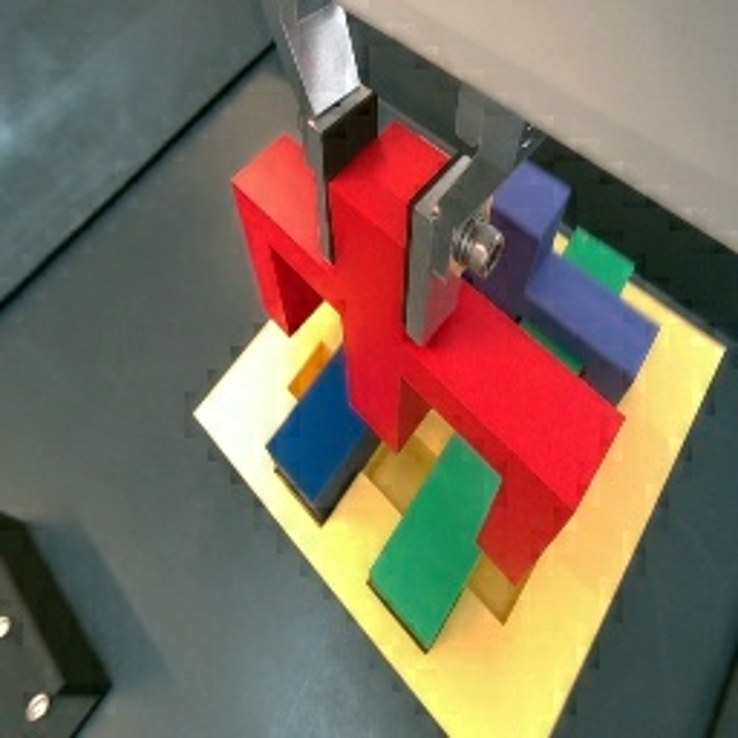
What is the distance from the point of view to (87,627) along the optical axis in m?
0.291

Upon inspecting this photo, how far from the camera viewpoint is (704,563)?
27.5cm

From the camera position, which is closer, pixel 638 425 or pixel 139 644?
pixel 638 425

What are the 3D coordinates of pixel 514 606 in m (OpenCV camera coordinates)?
(0.078, 0.091, 0.227)

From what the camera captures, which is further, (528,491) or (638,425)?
(638,425)

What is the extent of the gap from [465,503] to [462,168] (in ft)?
0.455

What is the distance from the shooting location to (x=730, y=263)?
30.0cm

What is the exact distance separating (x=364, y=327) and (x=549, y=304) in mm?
119

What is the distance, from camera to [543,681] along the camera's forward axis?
21.3 centimetres

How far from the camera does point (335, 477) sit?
0.233 meters

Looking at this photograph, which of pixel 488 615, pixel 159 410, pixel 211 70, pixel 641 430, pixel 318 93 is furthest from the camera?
pixel 211 70

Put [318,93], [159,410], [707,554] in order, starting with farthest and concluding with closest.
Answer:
[159,410]
[707,554]
[318,93]

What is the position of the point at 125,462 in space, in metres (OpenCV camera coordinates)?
(-0.173, 0.052, 0.329)

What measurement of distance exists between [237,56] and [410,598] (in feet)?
1.455

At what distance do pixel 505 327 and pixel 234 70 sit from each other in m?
0.426

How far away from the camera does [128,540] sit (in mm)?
309

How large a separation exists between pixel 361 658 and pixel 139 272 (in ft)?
0.985

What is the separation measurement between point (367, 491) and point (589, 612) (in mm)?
121

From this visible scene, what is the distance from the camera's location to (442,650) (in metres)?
0.222

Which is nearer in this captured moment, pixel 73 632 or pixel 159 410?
pixel 73 632

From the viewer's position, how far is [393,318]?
0.151 metres

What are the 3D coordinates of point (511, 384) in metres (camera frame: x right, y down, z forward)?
(0.048, 0.004, 0.143)

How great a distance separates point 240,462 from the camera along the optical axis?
26.5 cm
